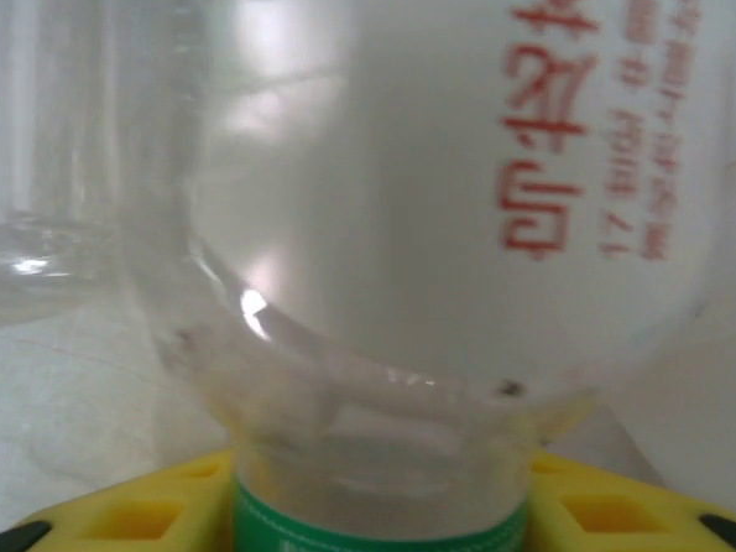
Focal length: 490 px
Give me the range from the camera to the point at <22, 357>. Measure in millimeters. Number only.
82
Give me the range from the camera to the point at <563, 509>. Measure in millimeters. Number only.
64
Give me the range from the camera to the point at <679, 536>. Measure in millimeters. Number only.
58
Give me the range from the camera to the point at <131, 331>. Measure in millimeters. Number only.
86
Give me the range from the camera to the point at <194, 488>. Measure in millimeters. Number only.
72
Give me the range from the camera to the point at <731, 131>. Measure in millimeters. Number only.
118
